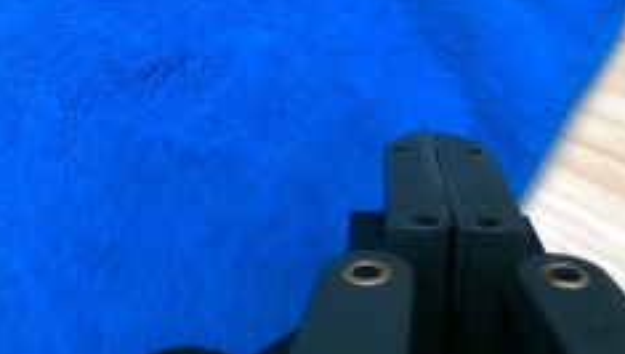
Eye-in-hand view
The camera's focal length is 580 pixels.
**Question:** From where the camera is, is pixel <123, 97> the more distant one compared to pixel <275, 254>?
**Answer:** yes

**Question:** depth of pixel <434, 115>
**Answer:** 14 centimeters

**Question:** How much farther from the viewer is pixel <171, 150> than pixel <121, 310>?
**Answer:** 3 centimeters

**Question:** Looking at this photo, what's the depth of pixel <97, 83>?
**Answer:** 16 centimeters

